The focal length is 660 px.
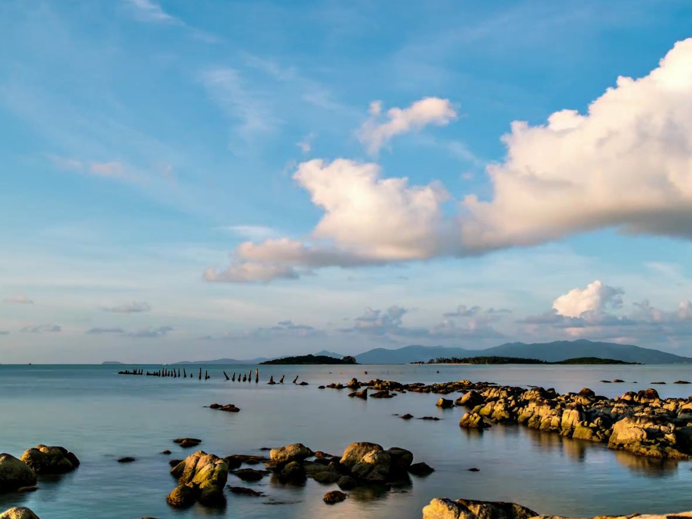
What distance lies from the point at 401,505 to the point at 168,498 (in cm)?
937

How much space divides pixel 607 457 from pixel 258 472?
64.3 feet

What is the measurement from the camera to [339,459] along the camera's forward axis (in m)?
33.6

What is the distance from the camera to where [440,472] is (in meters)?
33.4

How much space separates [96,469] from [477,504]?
23.1m

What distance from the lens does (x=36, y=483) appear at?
3139cm

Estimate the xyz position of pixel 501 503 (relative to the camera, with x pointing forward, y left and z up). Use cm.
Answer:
(2074, -498, -779)

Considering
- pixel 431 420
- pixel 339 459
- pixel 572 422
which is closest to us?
pixel 339 459

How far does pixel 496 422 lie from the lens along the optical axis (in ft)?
186

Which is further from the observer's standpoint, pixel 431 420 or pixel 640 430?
pixel 431 420

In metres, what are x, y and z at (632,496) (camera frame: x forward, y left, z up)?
(26.64, -11.96, -9.94)

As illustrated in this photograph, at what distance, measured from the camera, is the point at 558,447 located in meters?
41.4

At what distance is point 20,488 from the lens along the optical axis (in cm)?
3021

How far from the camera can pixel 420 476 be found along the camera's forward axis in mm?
31957

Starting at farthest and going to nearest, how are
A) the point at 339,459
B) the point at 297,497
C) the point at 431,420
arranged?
the point at 431,420, the point at 339,459, the point at 297,497

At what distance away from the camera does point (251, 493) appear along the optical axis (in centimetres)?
2801

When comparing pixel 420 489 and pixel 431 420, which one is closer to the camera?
pixel 420 489

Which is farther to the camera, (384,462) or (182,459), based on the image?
(182,459)

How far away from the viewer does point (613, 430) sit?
137 ft

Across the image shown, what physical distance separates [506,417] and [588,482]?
1111 inches

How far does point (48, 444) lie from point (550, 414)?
36.1 m

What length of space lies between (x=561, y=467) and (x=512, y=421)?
76.1 ft

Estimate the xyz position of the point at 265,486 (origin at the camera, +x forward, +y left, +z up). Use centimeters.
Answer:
(2968, 341, -996)
